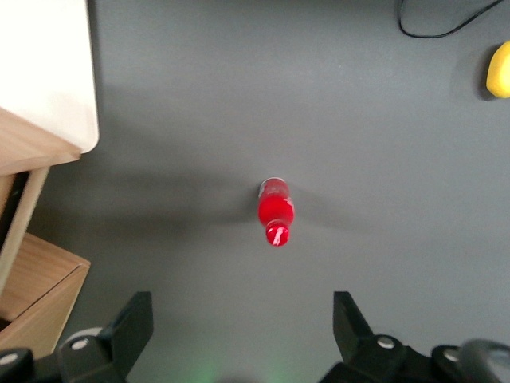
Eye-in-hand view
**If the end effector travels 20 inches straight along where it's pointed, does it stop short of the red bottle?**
no

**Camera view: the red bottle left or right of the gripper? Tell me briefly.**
Horizontally, the red bottle is offset from the gripper to the right.

